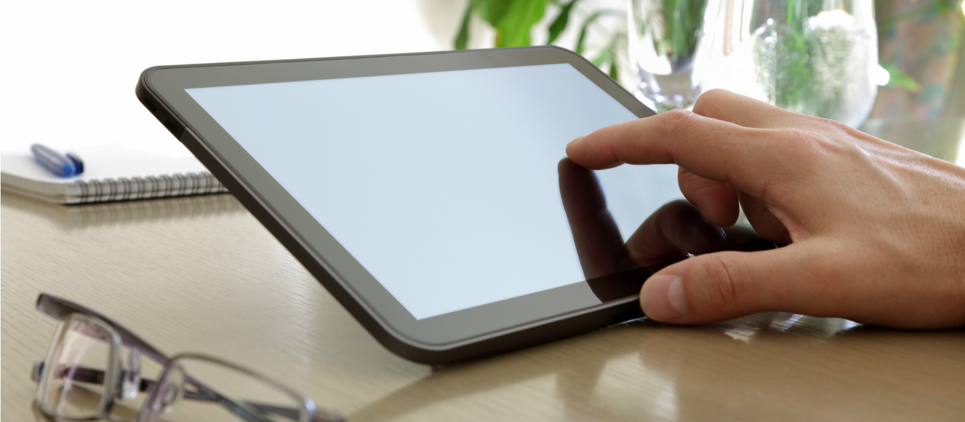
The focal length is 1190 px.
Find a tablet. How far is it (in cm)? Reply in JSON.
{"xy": [430, 186], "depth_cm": 45.8}
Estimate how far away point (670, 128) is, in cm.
48.1
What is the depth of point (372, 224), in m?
0.427
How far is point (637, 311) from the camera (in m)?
0.446
